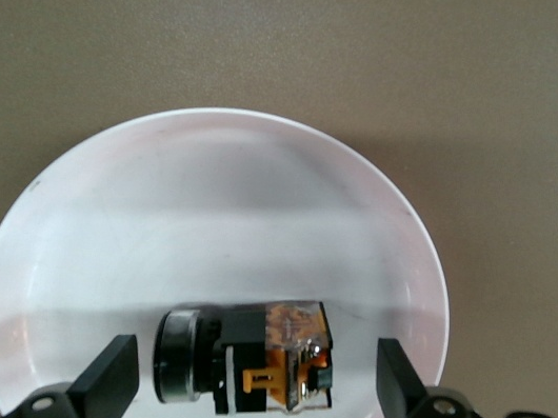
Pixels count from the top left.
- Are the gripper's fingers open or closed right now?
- The fingers are open.
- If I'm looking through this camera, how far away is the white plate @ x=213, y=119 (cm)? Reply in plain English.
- It's roughly 14.8 cm from the lens.
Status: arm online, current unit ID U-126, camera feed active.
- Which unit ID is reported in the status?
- U-126
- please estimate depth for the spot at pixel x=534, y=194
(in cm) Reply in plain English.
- I'd say 17.2 cm.
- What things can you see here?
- White dish, black and orange switch-like part, gripper fingers
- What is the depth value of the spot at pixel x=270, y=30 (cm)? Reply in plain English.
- It's roughly 15.3 cm from the lens.
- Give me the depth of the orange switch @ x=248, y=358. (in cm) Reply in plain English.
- Roughly 14.7 cm from the viewpoint.
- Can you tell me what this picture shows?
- A black and orange switch-like part lies in a round white dish on a brown surface, with two dark gripper fingers at the bottom edge.
